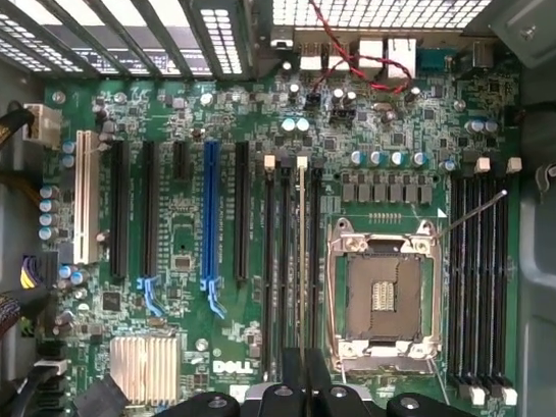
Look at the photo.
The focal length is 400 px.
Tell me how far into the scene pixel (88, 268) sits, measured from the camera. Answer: Around 27.2cm.
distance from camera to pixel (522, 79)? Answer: The depth is 27.4cm.
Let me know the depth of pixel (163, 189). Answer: 27.3cm.
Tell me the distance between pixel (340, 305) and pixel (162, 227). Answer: Around 13.2cm, point to point.
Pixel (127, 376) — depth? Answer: I'd estimate 26.7cm.
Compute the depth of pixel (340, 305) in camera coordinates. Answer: 27.2cm.
